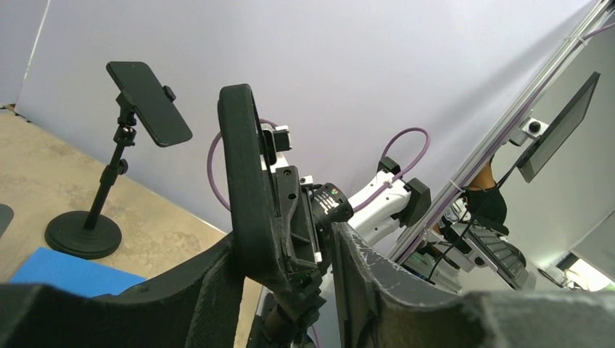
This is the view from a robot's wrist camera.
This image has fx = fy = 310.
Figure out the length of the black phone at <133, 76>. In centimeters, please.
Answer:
14.5
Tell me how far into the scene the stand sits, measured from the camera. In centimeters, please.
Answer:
53.6
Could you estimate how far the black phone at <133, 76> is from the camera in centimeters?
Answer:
46.7
